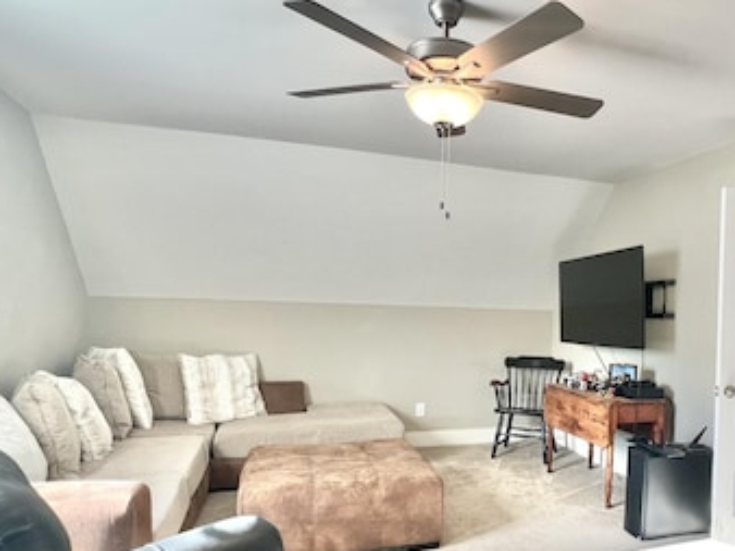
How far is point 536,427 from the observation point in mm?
5579

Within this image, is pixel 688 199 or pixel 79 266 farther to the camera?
pixel 79 266

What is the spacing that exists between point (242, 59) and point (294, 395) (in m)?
3.10

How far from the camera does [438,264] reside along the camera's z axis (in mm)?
5383

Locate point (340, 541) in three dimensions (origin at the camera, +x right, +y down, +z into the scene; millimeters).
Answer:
(-121, 1373, 3043)

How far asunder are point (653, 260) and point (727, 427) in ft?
5.15

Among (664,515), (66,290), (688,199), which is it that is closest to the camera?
(664,515)

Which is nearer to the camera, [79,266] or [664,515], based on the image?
[664,515]

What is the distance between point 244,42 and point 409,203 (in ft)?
7.62

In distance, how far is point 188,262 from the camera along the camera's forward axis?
17.2 ft

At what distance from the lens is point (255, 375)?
5.30m

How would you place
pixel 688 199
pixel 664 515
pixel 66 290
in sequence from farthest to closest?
1. pixel 66 290
2. pixel 688 199
3. pixel 664 515

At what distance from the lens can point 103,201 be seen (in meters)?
4.81

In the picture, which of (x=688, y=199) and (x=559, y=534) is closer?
(x=559, y=534)

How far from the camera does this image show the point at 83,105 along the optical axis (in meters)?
3.95

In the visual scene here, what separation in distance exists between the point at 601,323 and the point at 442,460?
1837mm

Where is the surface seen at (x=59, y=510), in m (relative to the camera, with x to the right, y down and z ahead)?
(-1.00, 0.81, 2.20)

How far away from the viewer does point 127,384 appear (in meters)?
4.61

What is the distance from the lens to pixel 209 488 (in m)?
4.36

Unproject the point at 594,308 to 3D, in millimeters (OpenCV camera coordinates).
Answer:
(1809, 260, 4452)

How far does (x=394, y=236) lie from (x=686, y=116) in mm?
2600

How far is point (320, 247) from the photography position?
5201 millimetres

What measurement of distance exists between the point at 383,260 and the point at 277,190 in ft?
3.60
